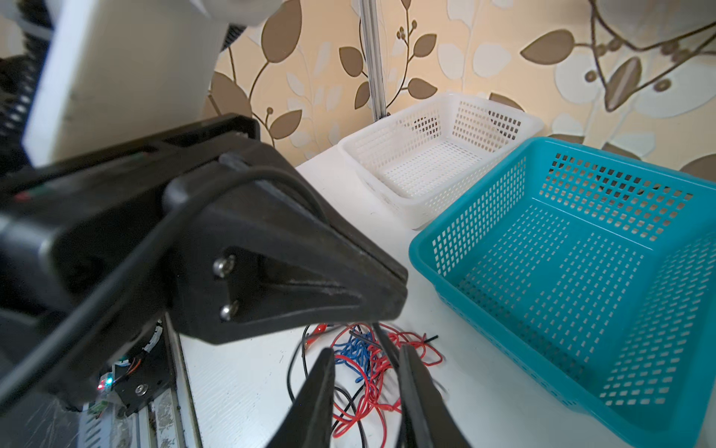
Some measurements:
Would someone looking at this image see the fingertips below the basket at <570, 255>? yes
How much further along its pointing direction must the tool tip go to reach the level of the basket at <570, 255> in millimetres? approximately 270 mm
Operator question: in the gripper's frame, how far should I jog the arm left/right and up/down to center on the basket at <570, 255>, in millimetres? 323 mm to the right, 137 mm down
